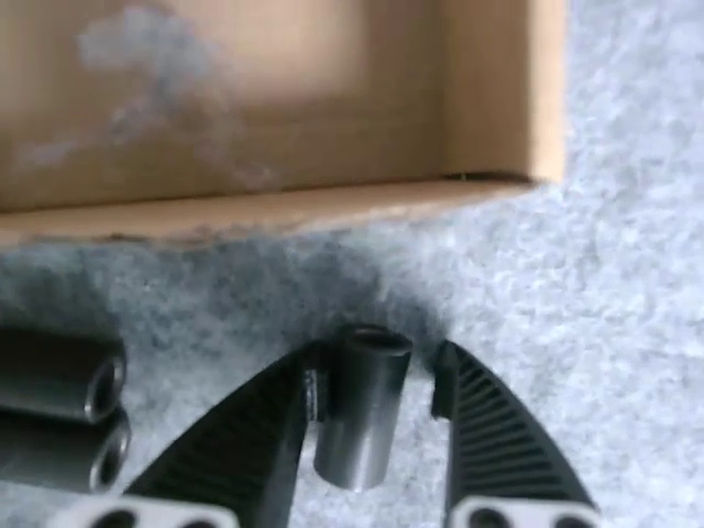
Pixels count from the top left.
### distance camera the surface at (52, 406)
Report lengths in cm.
10.7 cm or so.

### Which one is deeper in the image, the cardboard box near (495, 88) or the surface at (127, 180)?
The surface at (127, 180) is the farther one.

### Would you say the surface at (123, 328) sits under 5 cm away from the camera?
No.

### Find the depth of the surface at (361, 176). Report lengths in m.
Looks like 0.111 m.

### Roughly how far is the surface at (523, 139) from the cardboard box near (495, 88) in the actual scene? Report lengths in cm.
Approximately 1.4 cm.

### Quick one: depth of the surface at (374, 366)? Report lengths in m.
0.103 m, roughly.

